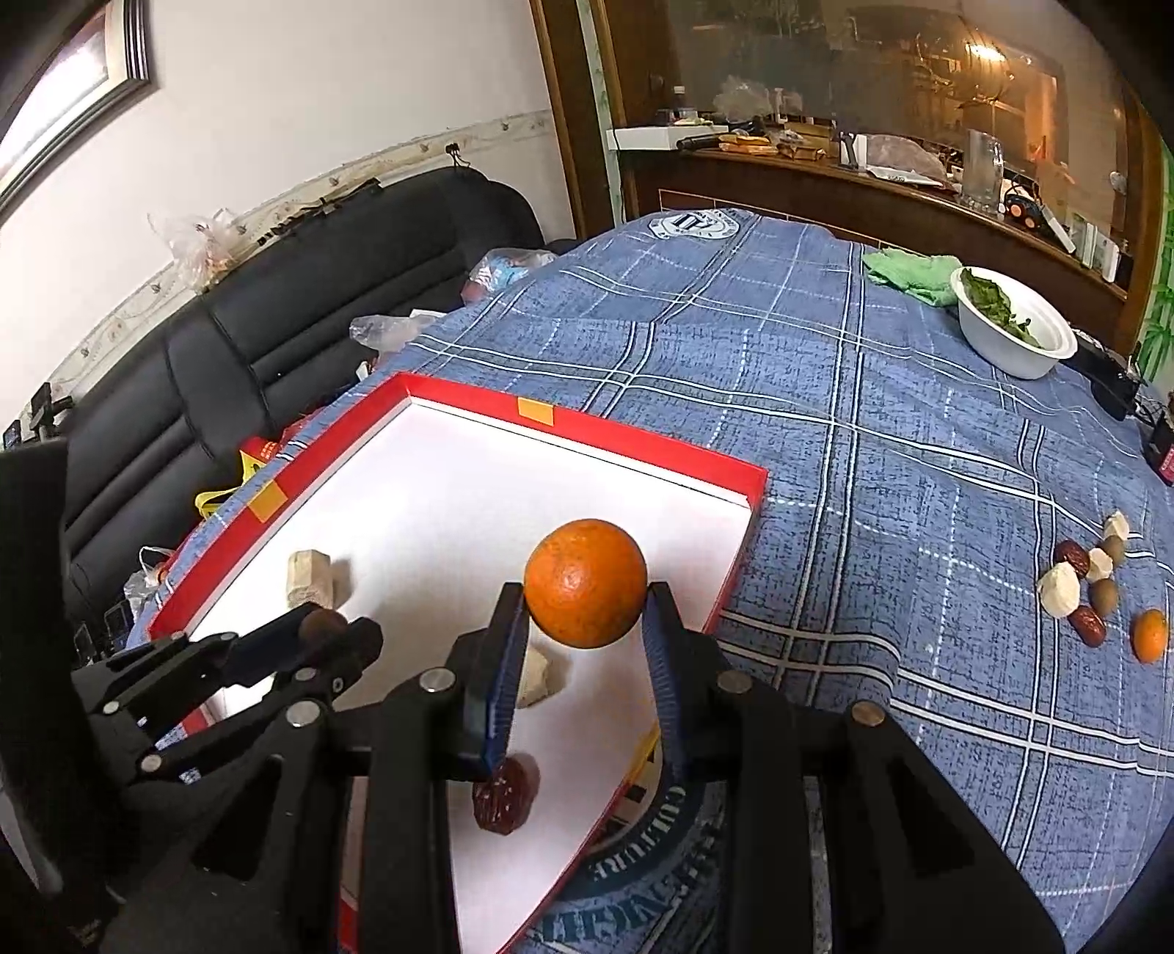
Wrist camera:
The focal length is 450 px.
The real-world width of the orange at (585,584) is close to 1.2 in.
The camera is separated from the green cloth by 13.7 in.
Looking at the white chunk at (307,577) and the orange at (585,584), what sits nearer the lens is the orange.
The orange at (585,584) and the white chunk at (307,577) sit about 5.9 in from each other.
